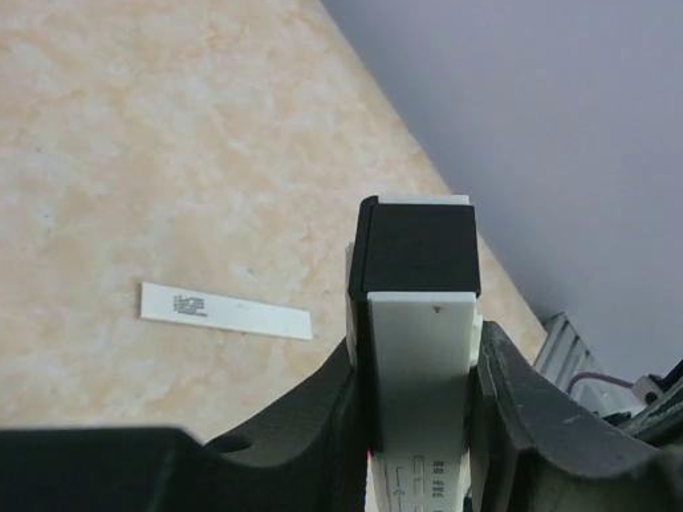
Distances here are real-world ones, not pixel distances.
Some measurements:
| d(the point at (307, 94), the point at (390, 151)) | 13.2 cm |
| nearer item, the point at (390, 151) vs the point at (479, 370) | the point at (479, 370) |
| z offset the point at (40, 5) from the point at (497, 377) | 40.1 cm |
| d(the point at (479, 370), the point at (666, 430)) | 8.4 cm |
